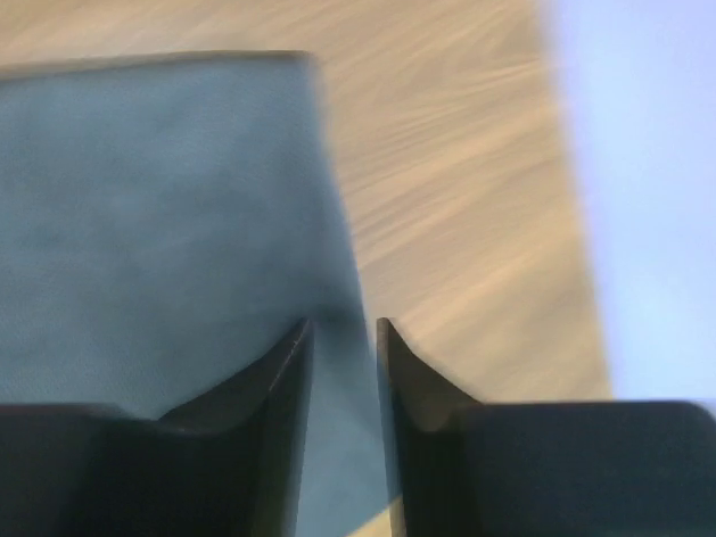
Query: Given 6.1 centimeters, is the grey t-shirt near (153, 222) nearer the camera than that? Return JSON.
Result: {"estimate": false}
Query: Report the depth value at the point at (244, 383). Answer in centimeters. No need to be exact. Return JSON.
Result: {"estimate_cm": 9}
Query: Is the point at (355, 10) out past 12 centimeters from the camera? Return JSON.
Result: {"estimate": true}
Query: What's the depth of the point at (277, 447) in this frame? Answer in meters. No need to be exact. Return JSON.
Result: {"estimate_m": 0.09}
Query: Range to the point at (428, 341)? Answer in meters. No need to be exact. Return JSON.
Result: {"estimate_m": 0.22}
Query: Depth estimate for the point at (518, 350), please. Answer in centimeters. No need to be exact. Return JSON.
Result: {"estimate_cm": 25}
